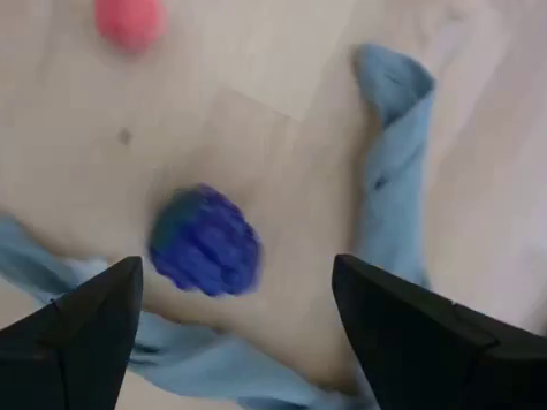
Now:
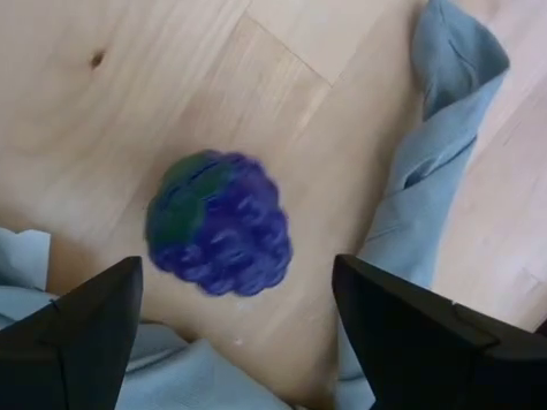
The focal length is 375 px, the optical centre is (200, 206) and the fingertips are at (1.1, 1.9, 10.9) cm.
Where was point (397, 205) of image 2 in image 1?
[371, 206]
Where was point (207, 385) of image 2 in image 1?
[239, 371]
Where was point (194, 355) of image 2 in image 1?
[225, 344]
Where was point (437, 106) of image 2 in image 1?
[386, 123]
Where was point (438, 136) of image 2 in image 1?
[392, 146]
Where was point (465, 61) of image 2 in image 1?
[405, 86]
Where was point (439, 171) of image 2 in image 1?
[399, 173]
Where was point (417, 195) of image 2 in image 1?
[384, 196]
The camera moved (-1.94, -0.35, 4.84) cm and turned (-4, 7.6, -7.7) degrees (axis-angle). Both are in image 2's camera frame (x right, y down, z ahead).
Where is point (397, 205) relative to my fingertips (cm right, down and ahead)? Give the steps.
In image 1: (371, 206)
Lens distortion: small
Corrected for the turn = (371, 206) rotated by (4, -7.6, 7.7) degrees = (314, 199)
Shift in x = 314 - 397 = -83 px
Pixels from centre = 314 - 200 = 114 px
Depth = (focal length * move right - pixels from centre * move ahead) / shift = (375 * (-1.94) - 114 * 4.84) / (-83) = (-727.5 - 551.76) / (-83) = -1279.26 / (-83) = 15.4 cm
Right of the camera = (x - centre x) * depth / focal length = (397 - 200) * 15.4 / 375 = 8.1 cm
Down from the camera = (y - centre y) * depth / focal length = (205 - 206) * 15.4 / 375 = 0.0 cm
From the fingertips = (right, down, depth) - fingertips = (8.1, 0.0, 15.4) - (1.1, 1.9, 10.9) = (7.0, -1.9, 4.5) cm
Is that point where the fingertips would close? no
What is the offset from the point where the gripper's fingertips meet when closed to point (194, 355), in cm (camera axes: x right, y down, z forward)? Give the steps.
In image 1: (225, 344)
Lens distortion: small
Corrected for the turn = (225, 344) rotated by (4, -7.6, 7.7) degrees = (159, 314)
Shift in y = 314 - 355 = -41 px
Pixels from centre = 314 - 206 = 108 px
Depth = (focal length * move down - pixels from centre * move ahead) / shift = (375 * (-0.35) - 108 * 4.84) / (-41) = (-131.25 - 522.72) / (-41) = -653.97 / (-41) = 16.0 cm
Right of the camera = (x - centre x) * depth / focal length = (194 - 200) * 16.0 / 375 = -0.3 cm
Down from the camera = (y - centre y) * depth / focal length = (355 - 206) * 16.0 / 375 = 6.4 cm
From the fingertips = (right, down, depth) - fingertips = (-0.3, 6.4, 16.0) - (1.1, 1.9, 10.9) = (-1.4, 4.5, 5.1) cm
Is that point where the fingertips would close? no
